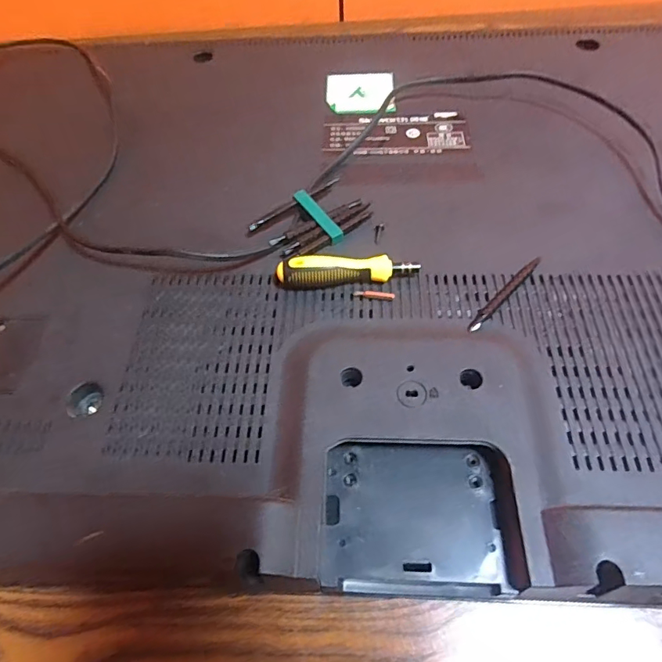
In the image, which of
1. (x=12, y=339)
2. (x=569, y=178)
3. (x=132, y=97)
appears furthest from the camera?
(x=132, y=97)

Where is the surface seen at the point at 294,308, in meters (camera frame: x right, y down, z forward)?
(-0.024, -0.015, 0.321)

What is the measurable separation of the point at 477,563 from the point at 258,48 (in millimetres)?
518

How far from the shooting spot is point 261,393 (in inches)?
11.41

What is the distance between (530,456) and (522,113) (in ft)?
1.002

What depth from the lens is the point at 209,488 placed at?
0.258 meters

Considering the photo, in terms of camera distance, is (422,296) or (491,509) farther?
(422,296)

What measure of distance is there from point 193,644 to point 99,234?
0.886ft

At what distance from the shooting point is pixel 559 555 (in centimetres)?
22.4

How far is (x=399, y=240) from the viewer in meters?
0.349

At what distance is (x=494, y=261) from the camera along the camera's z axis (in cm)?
33.4

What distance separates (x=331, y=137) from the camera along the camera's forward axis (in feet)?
1.386

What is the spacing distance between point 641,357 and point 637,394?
2.6 centimetres

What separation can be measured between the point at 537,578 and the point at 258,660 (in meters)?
0.150

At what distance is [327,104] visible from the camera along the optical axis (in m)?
0.446

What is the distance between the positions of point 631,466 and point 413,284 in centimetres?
16.4

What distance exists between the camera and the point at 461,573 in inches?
9.58

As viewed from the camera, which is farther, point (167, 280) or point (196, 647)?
point (167, 280)

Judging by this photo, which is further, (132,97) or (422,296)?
(132,97)

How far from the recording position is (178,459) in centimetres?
26.9

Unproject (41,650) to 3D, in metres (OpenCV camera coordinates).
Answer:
(-0.158, 0.175, 0.261)

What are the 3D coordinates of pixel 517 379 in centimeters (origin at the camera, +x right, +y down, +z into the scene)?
(10.9, 2.9, 28.0)

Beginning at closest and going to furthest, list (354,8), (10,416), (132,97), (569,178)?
1. (10,416)
2. (569,178)
3. (132,97)
4. (354,8)
